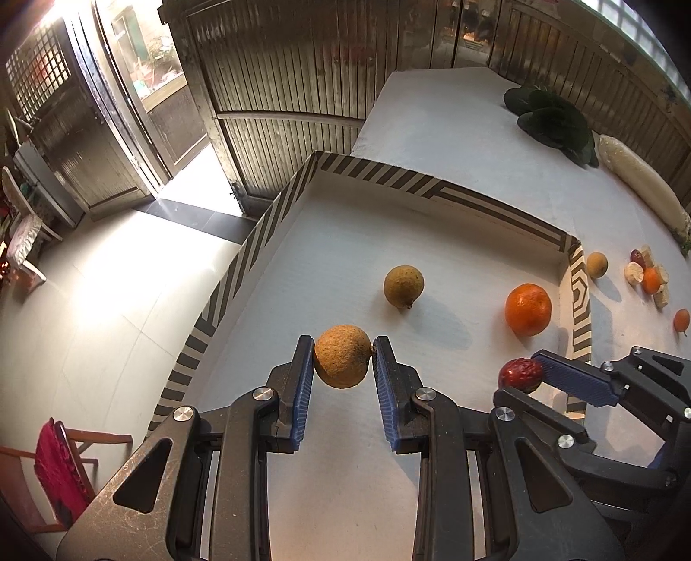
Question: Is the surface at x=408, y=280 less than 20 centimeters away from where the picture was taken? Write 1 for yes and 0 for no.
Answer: 1

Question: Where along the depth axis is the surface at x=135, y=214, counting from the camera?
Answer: 134.4 centimeters

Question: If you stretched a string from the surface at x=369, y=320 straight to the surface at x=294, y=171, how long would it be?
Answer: 88.0 centimeters

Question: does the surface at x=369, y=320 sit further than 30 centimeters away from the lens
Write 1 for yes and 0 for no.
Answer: 0

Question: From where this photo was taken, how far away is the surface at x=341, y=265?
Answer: 17.9 centimeters

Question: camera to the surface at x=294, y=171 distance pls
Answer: 90.5 centimeters

